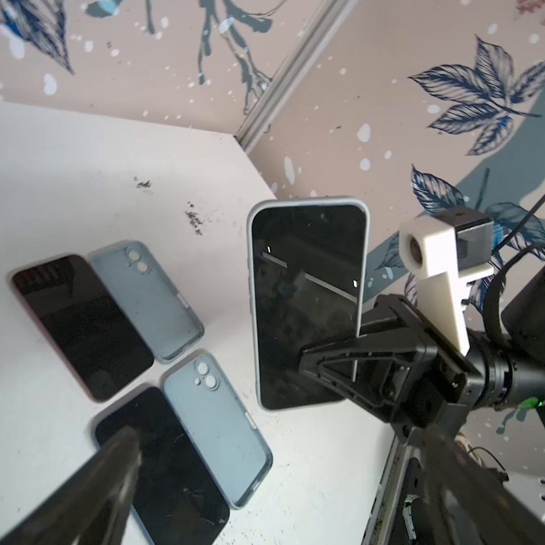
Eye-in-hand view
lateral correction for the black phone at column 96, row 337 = left
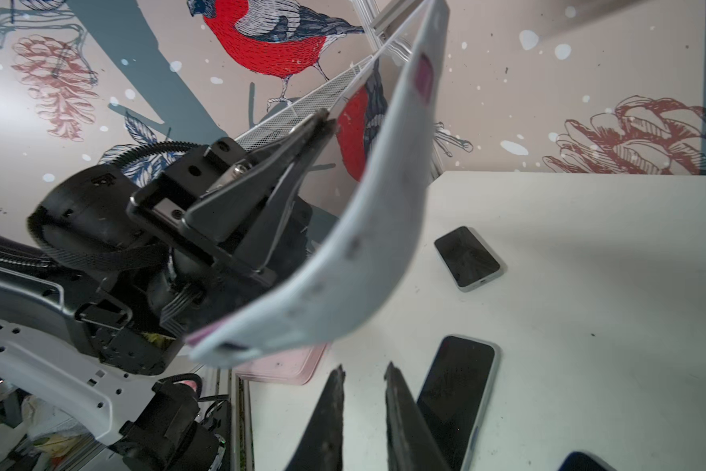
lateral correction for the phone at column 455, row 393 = right
